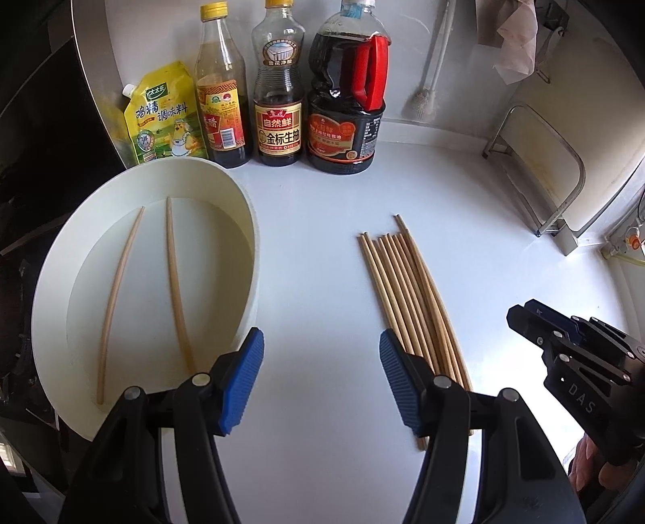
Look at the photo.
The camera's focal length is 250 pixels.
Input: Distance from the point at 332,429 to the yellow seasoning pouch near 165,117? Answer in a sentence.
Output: The distance is about 0.446 m.
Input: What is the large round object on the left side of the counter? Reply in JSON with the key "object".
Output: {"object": "white basin"}
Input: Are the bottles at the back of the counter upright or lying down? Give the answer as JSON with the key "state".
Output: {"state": "upright"}
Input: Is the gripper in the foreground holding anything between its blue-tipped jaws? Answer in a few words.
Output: No, nothing between them
